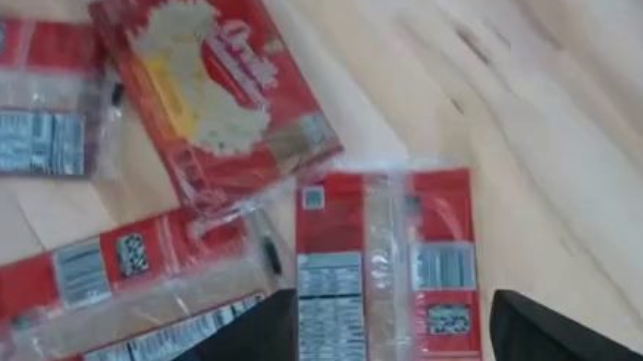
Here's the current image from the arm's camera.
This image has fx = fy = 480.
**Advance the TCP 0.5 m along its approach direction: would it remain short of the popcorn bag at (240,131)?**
No.

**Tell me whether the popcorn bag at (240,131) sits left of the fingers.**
Yes.

